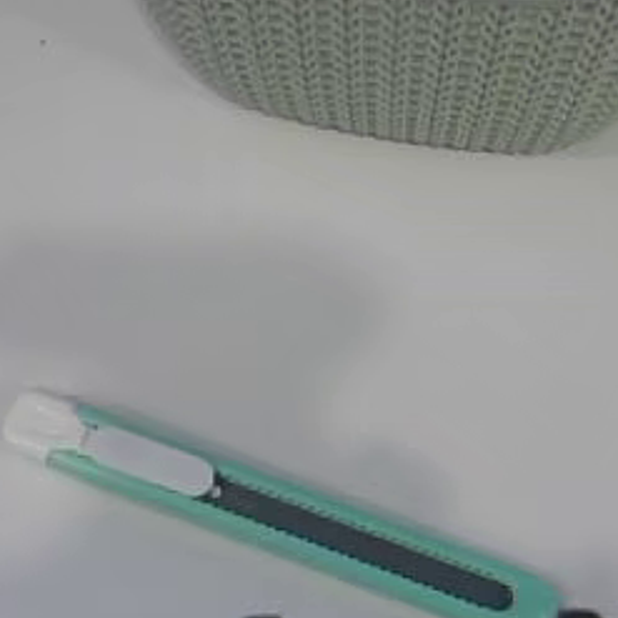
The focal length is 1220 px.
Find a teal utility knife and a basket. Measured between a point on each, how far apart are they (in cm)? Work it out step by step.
Teal utility knife: at (121, 454), depth ≈ 27.1 cm
Basket: at (314, 38), depth ≈ 27.0 cm
Difference in the image plane ≈ 10.1 cm
Depth difference = 27.1 − 27.0 = 0.1 cm
Straight-line distance = √(difference in the image plane² + depth difference²) = √(10.1² + 0.1²) = 10.1 cm
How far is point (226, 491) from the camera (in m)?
0.272
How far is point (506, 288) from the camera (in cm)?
30.5
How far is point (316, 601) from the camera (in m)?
0.272
